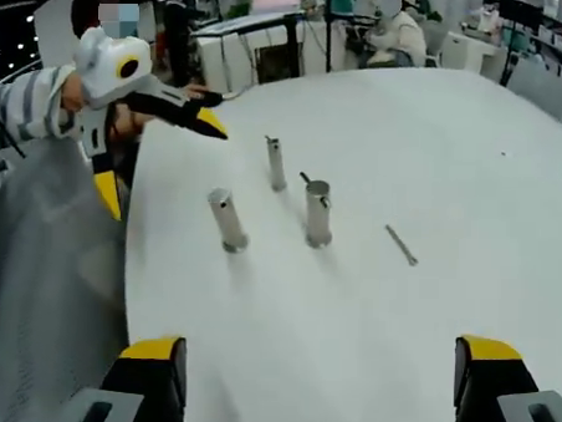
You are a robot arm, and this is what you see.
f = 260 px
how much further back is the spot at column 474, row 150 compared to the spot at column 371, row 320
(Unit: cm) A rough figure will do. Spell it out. Fifteen centimetres
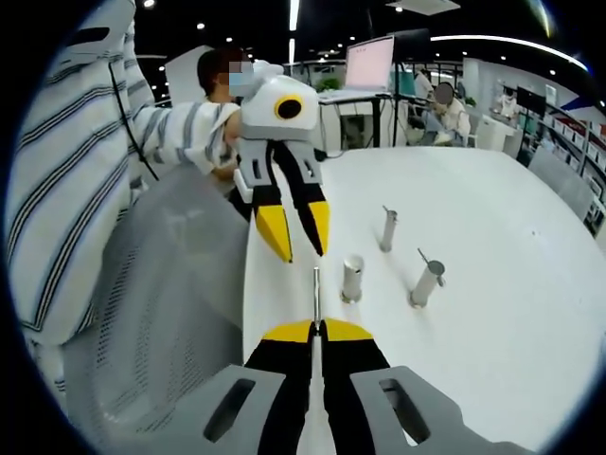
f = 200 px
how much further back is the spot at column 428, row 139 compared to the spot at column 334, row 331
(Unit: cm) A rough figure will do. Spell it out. One hundred fifty-eight centimetres
